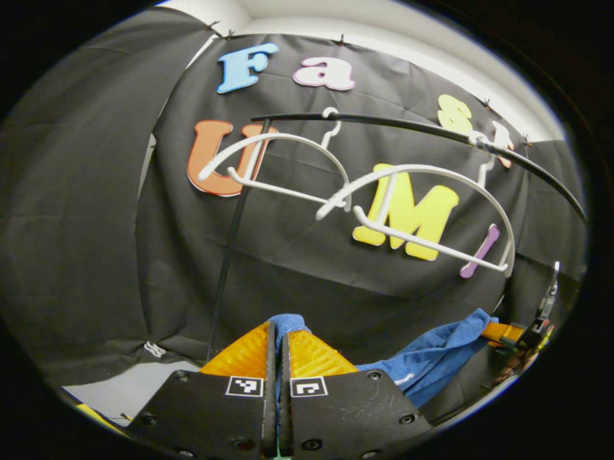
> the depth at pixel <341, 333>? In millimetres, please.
Pixel <341, 333> sits about 644 mm away.
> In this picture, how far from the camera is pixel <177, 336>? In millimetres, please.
Around 786 mm.
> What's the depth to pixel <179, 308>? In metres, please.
0.739 m or so.
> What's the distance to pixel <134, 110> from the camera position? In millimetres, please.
It's roughly 375 mm from the lens.
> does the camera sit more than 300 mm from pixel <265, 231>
Yep
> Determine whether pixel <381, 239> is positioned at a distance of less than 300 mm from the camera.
Nope
